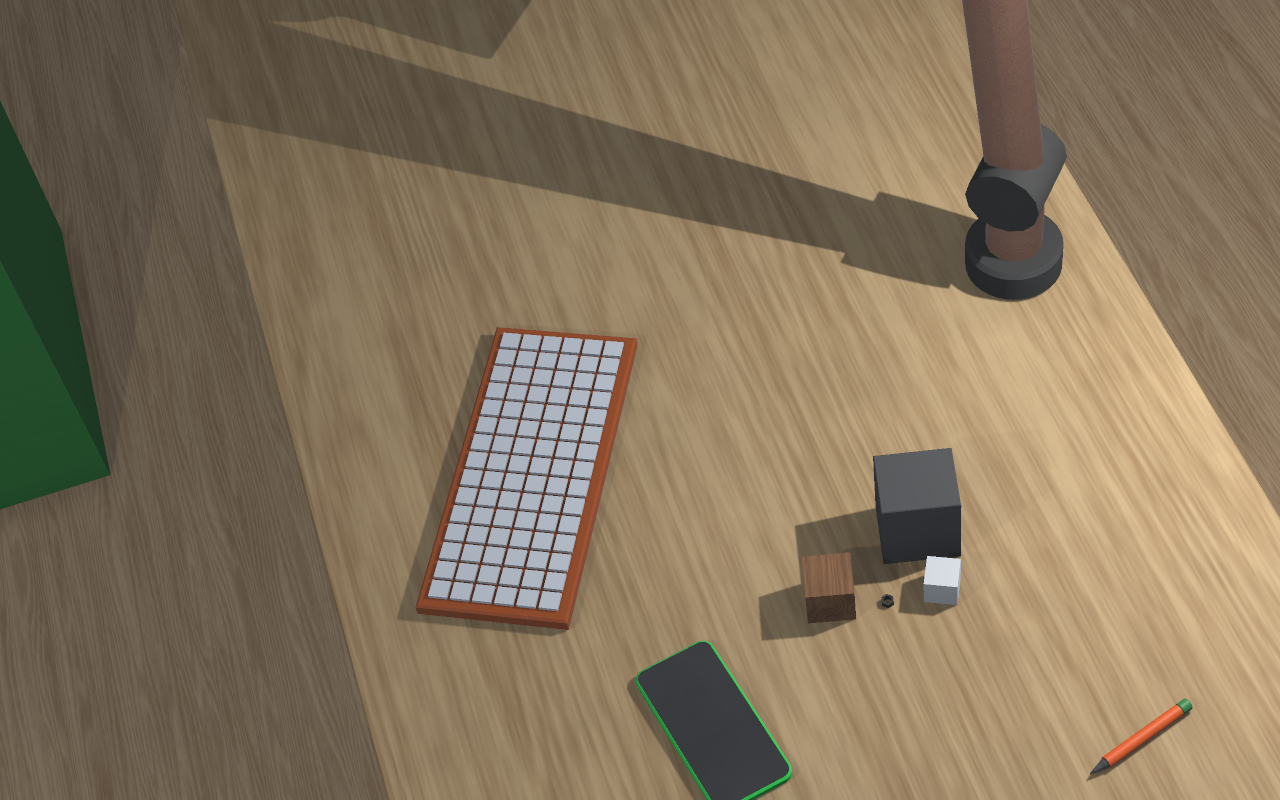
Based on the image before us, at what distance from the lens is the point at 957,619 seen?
1819 mm

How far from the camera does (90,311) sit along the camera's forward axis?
2.97 m

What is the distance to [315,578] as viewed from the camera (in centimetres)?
266.7

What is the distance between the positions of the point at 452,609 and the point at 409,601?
4.6cm

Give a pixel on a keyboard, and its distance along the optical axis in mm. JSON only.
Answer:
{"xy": [529, 479], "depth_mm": 1931}

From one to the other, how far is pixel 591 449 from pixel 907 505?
11.64 inches

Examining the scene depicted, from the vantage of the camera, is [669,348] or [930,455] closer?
[930,455]

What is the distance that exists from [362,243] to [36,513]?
842mm

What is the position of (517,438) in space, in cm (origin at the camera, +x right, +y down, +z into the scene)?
(-10.7, 3.4, 195.9)

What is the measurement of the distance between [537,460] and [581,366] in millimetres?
107

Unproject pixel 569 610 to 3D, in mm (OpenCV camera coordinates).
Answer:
(-58, 173, 1851)

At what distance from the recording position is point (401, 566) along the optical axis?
6.271 feet

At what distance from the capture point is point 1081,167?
2925mm

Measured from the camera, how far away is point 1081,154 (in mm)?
2939

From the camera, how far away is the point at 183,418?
2838 mm

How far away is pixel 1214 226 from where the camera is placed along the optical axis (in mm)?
2840

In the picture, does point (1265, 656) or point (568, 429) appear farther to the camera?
point (568, 429)

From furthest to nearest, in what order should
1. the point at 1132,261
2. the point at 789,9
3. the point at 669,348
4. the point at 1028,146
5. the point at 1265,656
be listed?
the point at 1132,261, the point at 789,9, the point at 669,348, the point at 1028,146, the point at 1265,656
